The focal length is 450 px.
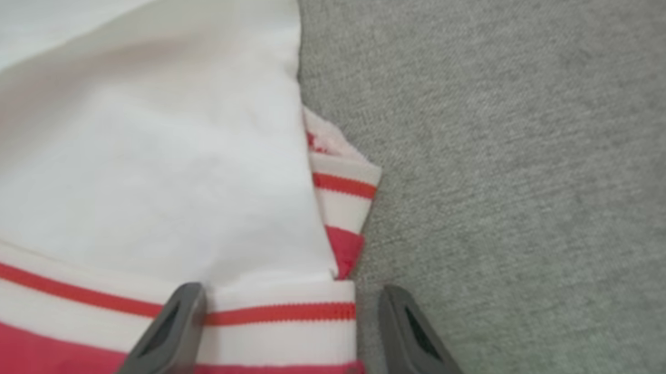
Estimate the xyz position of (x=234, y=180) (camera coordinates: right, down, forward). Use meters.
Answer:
(-0.024, -0.002, 0.110)

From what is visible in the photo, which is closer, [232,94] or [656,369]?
[656,369]

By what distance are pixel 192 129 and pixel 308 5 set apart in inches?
2.35

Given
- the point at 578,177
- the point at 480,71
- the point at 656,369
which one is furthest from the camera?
the point at 480,71

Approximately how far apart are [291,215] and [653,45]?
9.5 centimetres

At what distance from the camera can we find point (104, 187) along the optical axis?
0.389ft

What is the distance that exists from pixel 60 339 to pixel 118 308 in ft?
0.053

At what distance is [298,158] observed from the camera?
112mm

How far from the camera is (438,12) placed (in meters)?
0.138

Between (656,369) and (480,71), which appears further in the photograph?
(480,71)

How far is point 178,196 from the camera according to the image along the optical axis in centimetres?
11.4

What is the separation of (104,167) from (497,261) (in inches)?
4.03

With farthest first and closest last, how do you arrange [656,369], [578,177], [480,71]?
[480,71] → [578,177] → [656,369]

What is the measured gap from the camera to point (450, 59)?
0.419 ft

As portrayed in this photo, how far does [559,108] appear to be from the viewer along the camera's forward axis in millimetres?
112

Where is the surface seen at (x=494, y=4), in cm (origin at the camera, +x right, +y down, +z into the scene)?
(4.3, -4.9, 13.5)

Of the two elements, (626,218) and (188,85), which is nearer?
(626,218)

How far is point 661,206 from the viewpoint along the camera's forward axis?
0.095 meters

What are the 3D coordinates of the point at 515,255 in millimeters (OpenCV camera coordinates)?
(38, 15, 96)

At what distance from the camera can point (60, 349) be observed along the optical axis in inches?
3.91

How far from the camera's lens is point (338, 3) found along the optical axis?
0.492 feet

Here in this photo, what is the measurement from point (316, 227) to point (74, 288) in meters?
0.065
